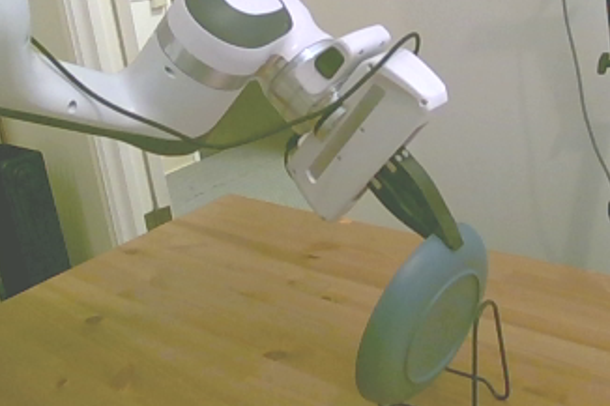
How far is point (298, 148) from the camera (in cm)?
73.1
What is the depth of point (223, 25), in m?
0.605
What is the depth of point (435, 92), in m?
0.626
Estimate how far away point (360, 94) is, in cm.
66.3
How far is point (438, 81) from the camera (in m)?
0.636
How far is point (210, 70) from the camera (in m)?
0.621
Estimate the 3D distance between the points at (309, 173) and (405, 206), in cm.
11.1
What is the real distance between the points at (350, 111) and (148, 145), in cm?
18.6
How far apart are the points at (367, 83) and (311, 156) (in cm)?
11.2
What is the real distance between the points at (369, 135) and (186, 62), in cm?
17.5
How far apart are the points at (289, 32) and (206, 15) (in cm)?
9.2
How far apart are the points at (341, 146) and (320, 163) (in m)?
0.038
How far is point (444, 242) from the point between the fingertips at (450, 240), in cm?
1.1
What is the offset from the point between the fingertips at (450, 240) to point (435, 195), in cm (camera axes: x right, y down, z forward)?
-1.3, -4.0, 0.3
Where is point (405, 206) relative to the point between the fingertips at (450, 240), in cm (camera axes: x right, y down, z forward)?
-4.0, -3.0, 0.8
